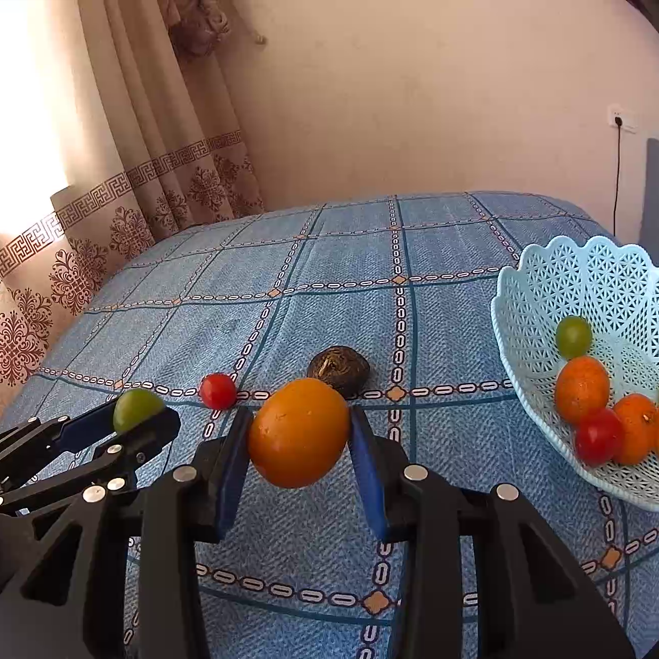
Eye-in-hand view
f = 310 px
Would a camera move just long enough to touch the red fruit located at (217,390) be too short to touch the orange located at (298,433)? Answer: No.
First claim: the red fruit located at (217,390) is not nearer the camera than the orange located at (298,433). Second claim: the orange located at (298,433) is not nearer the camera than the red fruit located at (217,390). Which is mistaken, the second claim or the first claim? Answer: The second claim.
